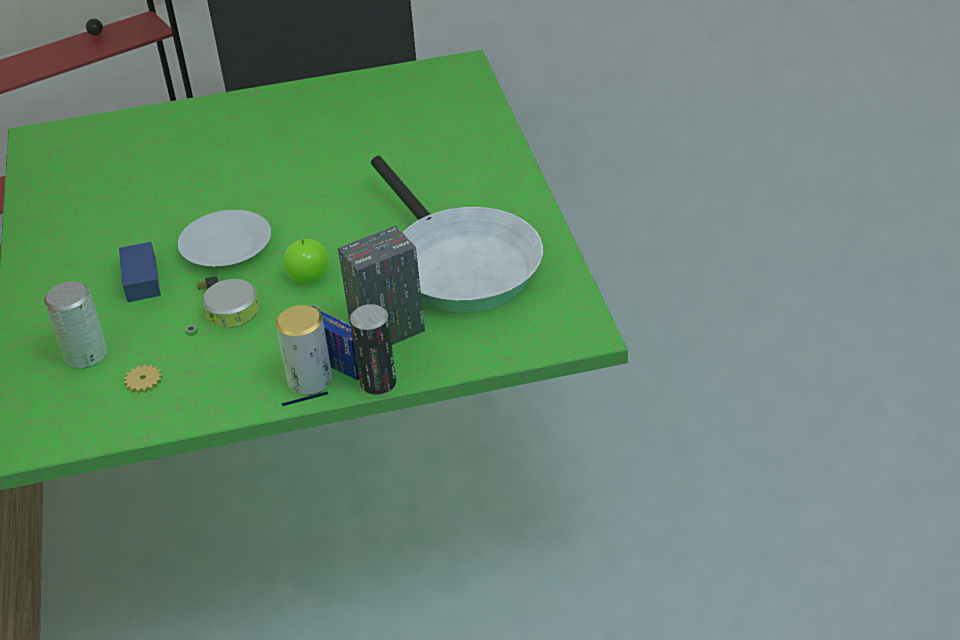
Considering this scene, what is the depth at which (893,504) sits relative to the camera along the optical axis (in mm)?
2543

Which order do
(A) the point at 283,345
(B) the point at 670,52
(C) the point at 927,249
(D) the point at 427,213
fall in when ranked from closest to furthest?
1. (A) the point at 283,345
2. (D) the point at 427,213
3. (C) the point at 927,249
4. (B) the point at 670,52

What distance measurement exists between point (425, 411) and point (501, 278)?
0.725m

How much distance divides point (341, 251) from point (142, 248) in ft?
1.402

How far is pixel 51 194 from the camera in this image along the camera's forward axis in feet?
7.869

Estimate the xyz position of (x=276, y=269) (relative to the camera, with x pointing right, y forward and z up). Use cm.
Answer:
(-33.1, 219.8, 8.2)

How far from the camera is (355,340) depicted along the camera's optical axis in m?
1.899

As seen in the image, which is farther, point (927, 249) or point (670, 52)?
point (670, 52)

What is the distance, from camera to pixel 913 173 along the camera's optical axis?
334.8 cm

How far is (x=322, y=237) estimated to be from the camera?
88.86 inches

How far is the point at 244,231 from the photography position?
89.55 inches

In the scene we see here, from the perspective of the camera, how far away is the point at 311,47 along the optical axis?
2902mm

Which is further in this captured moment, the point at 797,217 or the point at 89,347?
the point at 797,217

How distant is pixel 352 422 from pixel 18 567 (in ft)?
2.388

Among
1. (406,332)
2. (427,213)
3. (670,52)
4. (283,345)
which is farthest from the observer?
(670,52)

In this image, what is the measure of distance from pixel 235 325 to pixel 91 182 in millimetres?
527

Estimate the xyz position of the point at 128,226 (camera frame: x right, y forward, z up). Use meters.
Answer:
(-0.601, 2.312, 0.160)

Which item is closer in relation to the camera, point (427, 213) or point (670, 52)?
point (427, 213)

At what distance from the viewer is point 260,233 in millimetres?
2254

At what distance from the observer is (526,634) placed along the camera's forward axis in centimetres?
236.5

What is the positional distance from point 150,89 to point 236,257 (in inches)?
71.63

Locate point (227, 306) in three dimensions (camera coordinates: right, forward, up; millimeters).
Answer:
(-388, 2077, 21)

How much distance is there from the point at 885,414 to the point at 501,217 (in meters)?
1.002
